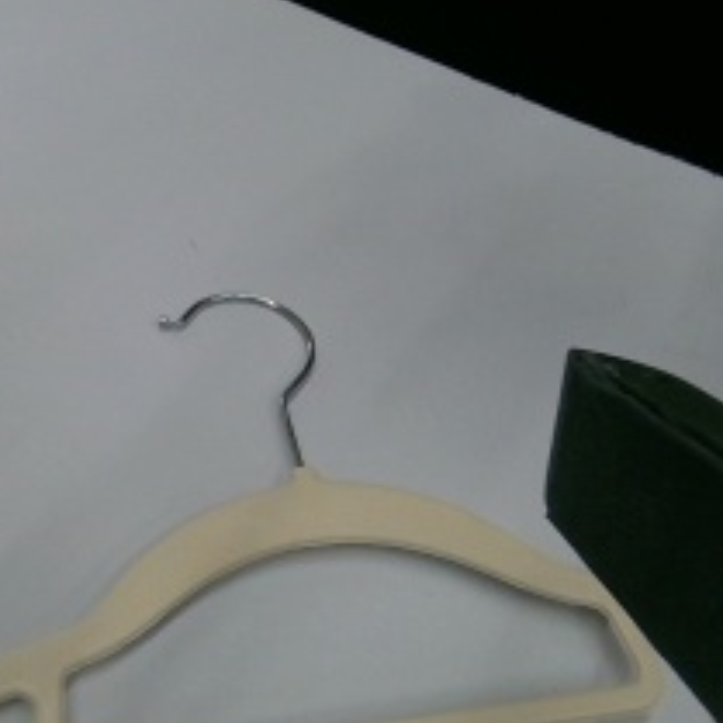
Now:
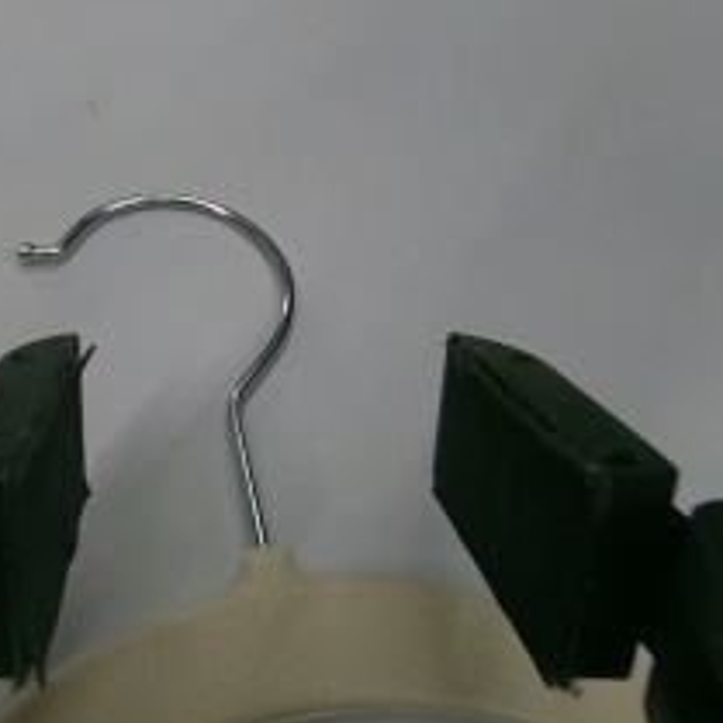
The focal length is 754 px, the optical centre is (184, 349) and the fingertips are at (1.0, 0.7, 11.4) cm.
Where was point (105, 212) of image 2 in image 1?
[210, 300]
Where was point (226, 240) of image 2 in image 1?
[275, 318]
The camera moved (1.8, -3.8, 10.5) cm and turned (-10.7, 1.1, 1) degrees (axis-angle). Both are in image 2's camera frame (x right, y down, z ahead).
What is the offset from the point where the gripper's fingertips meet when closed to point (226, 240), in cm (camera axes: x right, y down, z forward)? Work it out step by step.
Same point in image 1: (275, 318)
Lens distortion: small
Corrected for the turn = (275, 318) rotated by (10.7, -1.1, -1) degrees = (261, 173)
Parallax in y = 173 − 240 = -67 px
Pixels from centre = 173 − 349 = -176 px
Depth = (focal length × move down − pixels from centre × move ahead) / parallax = (754 × (-3.8) − (-176) × 10.5) / (-67) = (-2865.2 − (-1848)) / (-67) = -1017.2 / (-67) = 15.2 cm
Right of the camera = (x − centre x) × depth / focal length = (226 − 184) × 15.2 / 754 = 0.8 cm
Down from the camera = (y − centre y) × depth / focal length = (240 − 349) × 15.2 / 754 = -2.2 cm
From the fingertips = (right, down, depth) − fingertips = (0.8, -2.2, 15.2) − (1.0, 0.7, 11.4) = (-0.2, -2.9, 3.8) cm
Would closing now pinch that exact spot? no
